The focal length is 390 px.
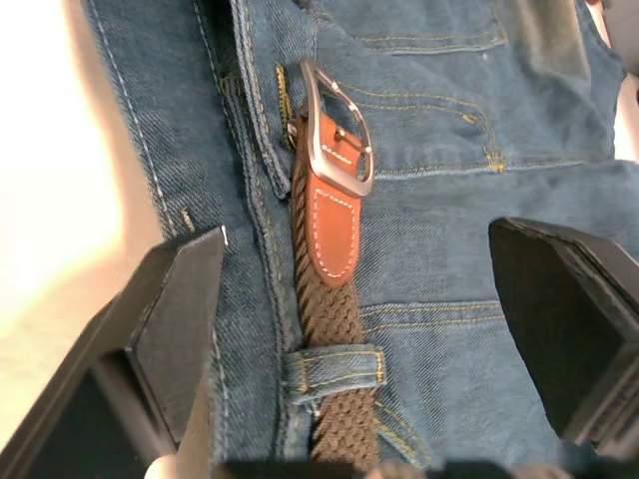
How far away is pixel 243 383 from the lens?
0.10 metres

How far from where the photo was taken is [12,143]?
11.2cm

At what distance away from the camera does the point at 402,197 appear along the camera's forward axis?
0.18 metres

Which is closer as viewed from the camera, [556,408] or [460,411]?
[556,408]

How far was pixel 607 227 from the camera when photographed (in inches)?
10.70

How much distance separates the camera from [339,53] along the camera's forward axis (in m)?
0.19

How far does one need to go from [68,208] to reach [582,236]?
0.13m

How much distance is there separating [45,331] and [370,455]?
10.0cm

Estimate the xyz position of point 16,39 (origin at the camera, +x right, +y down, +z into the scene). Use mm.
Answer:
(-95, -61, 120)

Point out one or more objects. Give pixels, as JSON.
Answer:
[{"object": "silver buckle", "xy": [339, 124]}]

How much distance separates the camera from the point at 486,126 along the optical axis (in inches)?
9.87

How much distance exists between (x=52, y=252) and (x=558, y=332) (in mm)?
127

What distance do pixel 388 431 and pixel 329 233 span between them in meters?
0.08

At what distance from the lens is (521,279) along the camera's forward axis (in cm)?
8.6

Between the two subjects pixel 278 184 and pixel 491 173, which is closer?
pixel 278 184

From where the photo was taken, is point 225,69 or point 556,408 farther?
point 225,69

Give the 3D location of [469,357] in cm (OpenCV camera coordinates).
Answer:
(7.2, 5.9, 18.8)

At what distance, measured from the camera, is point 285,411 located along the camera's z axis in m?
0.11
